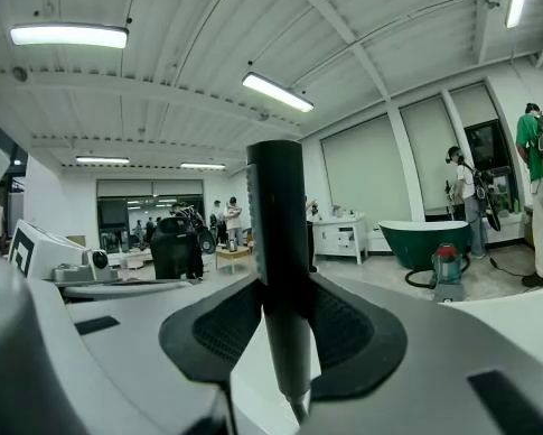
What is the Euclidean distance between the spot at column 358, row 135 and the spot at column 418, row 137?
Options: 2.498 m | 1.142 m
1.142 m

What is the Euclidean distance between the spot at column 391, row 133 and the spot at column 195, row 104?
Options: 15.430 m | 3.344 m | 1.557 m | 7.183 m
3.344 m

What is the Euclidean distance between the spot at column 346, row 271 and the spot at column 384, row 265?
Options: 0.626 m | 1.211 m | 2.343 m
0.626 m

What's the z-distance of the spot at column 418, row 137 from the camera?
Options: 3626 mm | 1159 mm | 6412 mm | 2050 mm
2050 mm

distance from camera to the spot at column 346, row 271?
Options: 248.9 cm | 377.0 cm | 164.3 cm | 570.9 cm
248.9 cm

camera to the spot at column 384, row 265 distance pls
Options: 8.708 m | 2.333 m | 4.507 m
2.333 m

